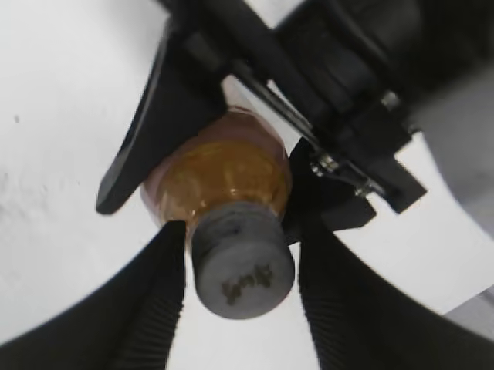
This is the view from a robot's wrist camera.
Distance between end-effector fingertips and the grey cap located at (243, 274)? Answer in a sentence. The Euclidean distance from the gripper fingertips to the grey cap located at (243, 274) is 1.8 cm.
